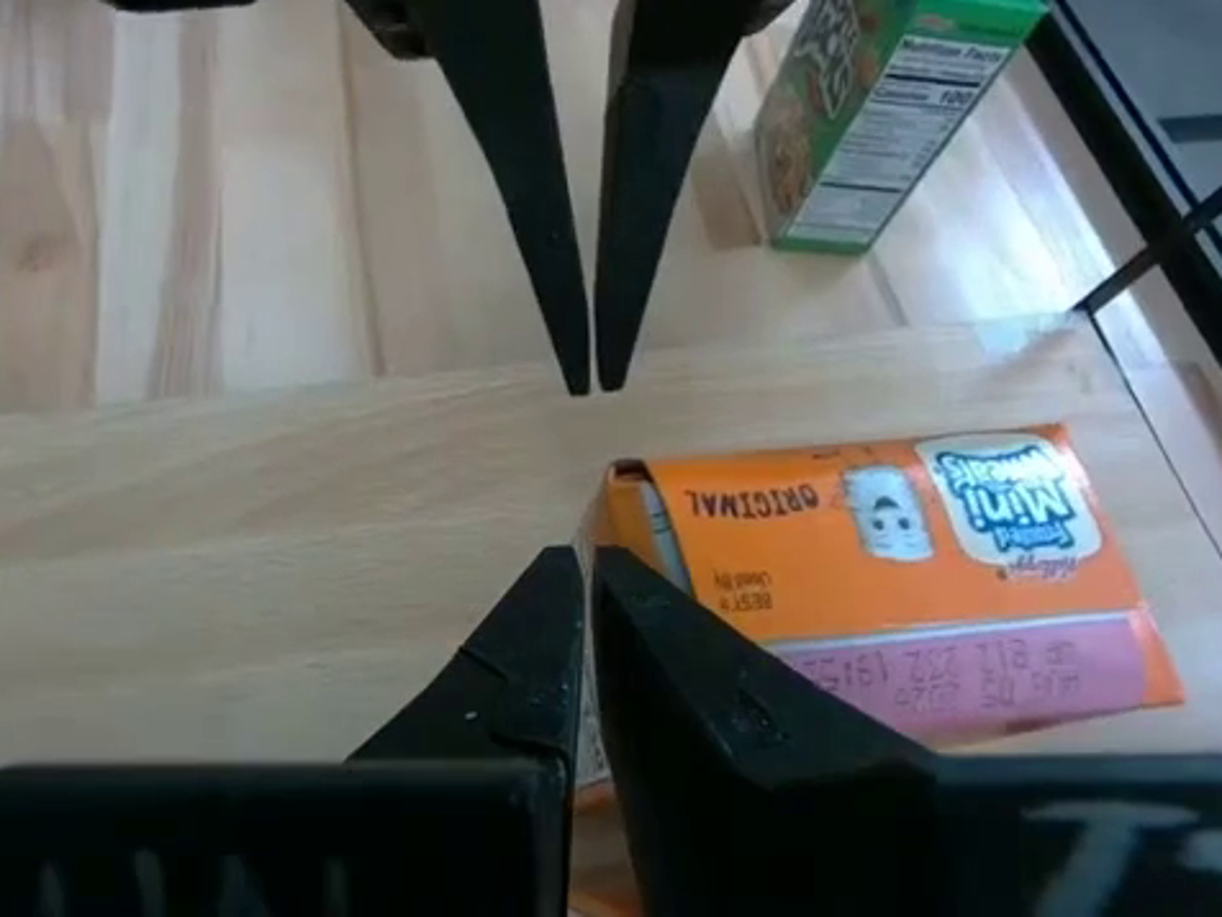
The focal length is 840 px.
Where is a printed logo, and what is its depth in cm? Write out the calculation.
Position in the image: (1020, 517)
Opposite edges: (981, 434), (1048, 575)
Size in pixels = sqrt((1048 - 981)^2 + (575 - 434)^2) = 156 px
Actual size ≈ 2.2 cm
Depth = focal length * actual size / size in pixels = 840 * 2.2 / 156 = 11.8 cm
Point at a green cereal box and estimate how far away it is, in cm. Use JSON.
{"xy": [894, 60], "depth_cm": 26.5}
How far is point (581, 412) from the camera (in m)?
0.26
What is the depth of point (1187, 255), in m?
0.36
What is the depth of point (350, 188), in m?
0.34
